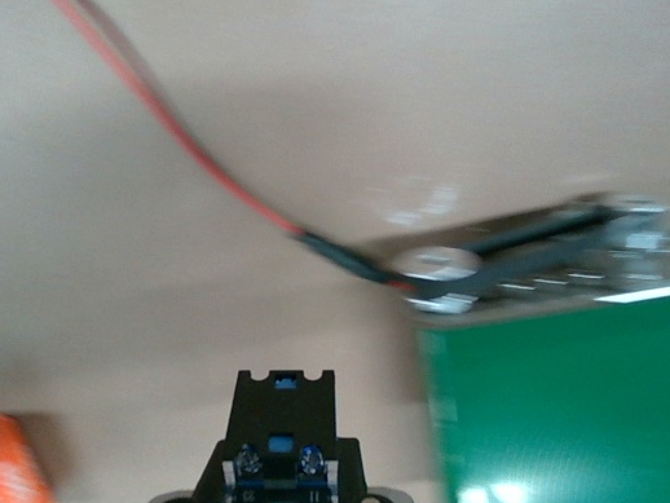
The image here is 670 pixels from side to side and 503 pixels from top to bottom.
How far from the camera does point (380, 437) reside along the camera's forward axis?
0.330 m

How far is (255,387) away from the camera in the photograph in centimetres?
13.8

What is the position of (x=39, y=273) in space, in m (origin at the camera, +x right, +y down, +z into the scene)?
(-0.168, 0.012, 0.277)

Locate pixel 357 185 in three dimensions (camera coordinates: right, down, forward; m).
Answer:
(0.011, -0.034, 0.261)

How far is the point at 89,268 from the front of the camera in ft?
0.908

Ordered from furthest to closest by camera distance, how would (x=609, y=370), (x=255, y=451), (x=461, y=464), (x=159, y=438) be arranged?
(x=159, y=438) > (x=461, y=464) > (x=609, y=370) > (x=255, y=451)

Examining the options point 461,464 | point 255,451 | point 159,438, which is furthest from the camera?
point 159,438

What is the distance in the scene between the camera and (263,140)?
25.0cm

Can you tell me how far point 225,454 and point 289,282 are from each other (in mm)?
165

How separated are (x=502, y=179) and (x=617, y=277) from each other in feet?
0.240

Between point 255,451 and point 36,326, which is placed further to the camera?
point 36,326

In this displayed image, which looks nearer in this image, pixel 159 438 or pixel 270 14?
pixel 270 14

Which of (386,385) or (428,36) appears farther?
(386,385)

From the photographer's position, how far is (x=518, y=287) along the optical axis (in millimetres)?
217

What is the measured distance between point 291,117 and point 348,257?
0.079m

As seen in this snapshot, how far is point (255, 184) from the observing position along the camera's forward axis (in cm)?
25.9

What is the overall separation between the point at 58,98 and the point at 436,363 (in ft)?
0.718

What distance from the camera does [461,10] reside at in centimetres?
23.0

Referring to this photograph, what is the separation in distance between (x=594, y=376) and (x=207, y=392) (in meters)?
0.219

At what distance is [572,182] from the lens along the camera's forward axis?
0.262 m

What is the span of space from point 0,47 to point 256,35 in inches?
4.70

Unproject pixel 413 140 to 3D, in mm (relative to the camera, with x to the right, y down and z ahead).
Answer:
(38, -55, 252)

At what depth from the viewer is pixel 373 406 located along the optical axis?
0.319m
